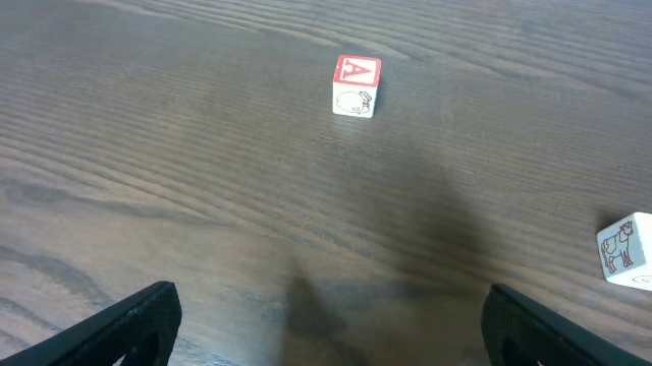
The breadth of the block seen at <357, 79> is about 3.0 cm.
